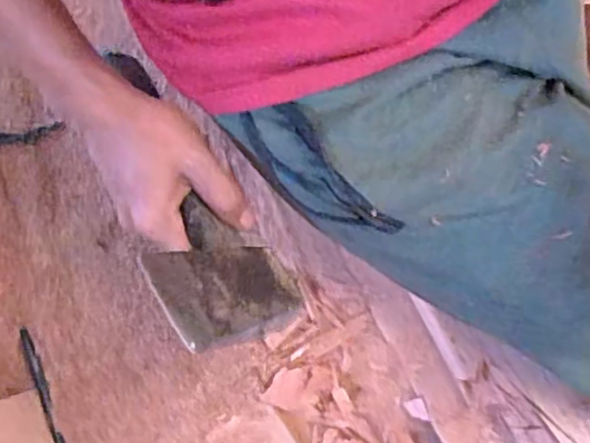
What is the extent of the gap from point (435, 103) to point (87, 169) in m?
0.350

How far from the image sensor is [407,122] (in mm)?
407

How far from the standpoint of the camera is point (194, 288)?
38.3cm

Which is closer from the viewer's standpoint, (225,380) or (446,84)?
(446,84)

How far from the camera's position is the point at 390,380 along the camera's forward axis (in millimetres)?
585

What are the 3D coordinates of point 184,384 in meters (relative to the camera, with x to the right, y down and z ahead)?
(-0.096, 0.142, 0.581)

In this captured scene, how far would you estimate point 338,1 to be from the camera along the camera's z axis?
388 millimetres

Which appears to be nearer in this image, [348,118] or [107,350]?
[348,118]

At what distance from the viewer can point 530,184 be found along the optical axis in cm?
40.8

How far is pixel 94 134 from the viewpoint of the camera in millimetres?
421

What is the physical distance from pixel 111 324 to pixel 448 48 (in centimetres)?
36.9

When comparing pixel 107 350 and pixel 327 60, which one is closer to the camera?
pixel 327 60

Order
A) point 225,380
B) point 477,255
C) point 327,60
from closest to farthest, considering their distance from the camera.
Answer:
point 327,60, point 477,255, point 225,380

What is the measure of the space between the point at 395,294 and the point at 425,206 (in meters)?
0.199

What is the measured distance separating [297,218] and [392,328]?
129 mm

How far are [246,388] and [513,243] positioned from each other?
0.260 meters

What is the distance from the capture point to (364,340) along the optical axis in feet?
1.927

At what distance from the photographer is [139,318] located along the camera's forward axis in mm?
596

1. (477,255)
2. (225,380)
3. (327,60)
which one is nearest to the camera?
(327,60)

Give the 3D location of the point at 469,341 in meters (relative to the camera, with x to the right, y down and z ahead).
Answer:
(0.133, 0.092, 0.519)

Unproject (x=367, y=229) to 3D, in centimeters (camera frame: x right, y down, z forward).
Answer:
(4.8, 0.6, 45.5)

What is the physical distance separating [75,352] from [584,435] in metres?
0.419

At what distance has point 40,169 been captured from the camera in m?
0.624
